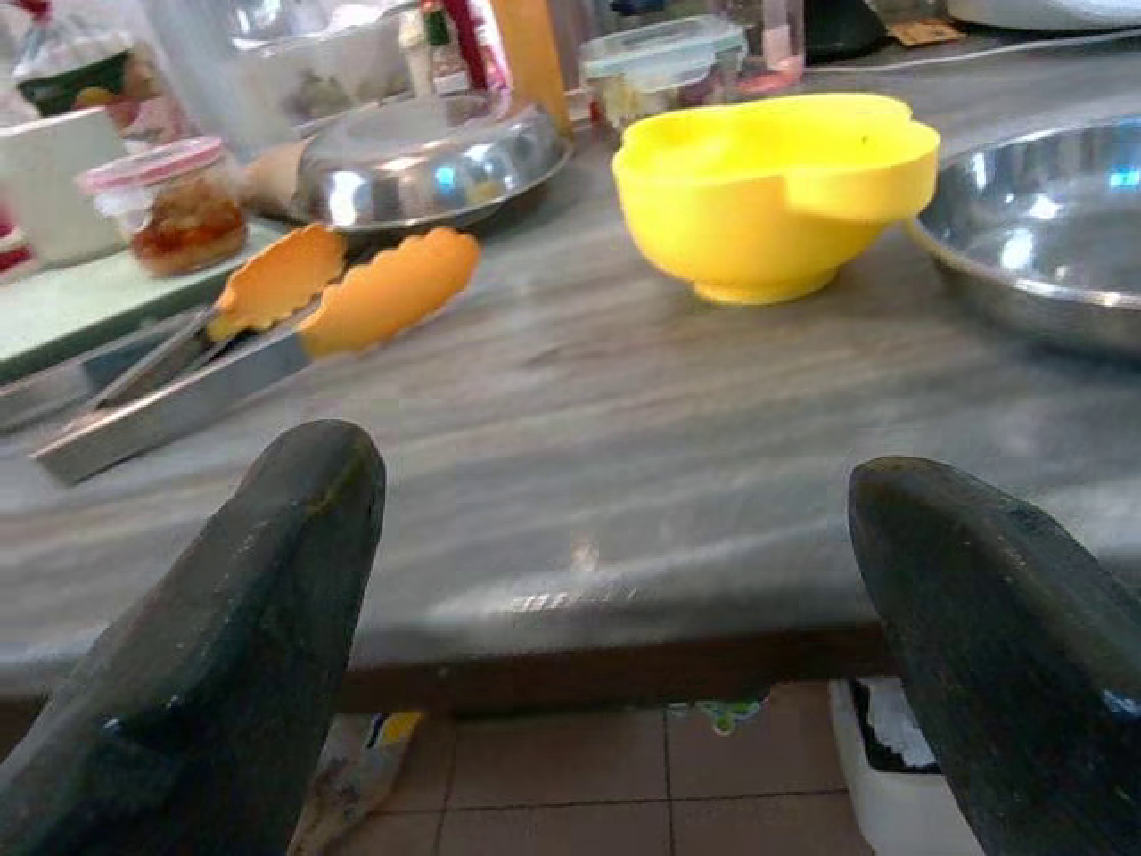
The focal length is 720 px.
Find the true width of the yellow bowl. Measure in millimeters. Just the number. 103
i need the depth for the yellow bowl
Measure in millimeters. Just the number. 225
